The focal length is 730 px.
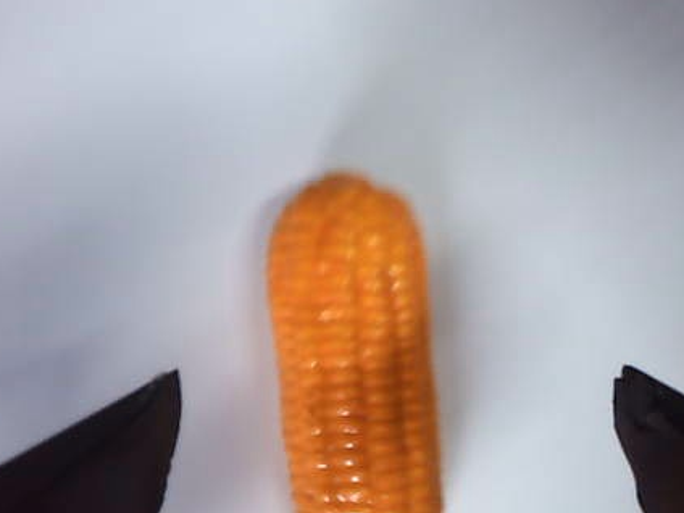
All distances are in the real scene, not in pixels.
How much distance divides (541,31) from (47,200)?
0.195 meters

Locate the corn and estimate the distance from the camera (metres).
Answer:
(354, 392), 0.197 metres

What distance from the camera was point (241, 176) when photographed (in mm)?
265

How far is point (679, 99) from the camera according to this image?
28.4 cm

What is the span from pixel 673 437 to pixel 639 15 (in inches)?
9.92

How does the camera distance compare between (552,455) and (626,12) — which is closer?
(552,455)

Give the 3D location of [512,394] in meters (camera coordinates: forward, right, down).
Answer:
(0.252, 0.059, 0.048)

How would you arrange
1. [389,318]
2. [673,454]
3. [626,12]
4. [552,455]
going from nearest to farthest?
1. [673,454]
2. [389,318]
3. [552,455]
4. [626,12]

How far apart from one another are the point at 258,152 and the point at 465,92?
0.082m

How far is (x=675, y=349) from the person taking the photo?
25.9 cm

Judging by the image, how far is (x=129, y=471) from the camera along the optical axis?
0.097 metres

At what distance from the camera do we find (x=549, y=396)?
253 millimetres

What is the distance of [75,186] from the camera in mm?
260

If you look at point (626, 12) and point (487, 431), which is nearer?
point (487, 431)

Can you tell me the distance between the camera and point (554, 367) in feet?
0.839

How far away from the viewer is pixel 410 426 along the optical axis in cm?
19.9

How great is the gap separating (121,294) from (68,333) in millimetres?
20

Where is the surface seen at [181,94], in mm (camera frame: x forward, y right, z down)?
(272, -58, -59)
